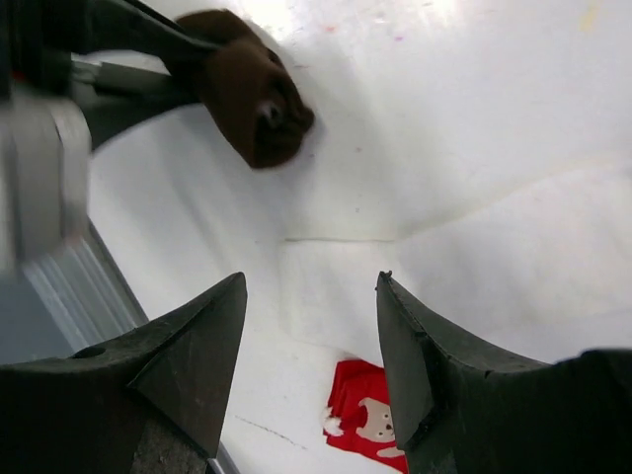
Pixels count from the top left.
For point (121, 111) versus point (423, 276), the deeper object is point (423, 276).
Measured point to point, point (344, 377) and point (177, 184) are 19.2 cm apart.
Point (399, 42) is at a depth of 22.2 cm.
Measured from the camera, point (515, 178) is 22.7 cm away.
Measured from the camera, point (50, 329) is 38.1 cm away.
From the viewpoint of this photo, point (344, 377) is 29.1 cm away.
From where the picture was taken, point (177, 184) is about 29.3 cm away.
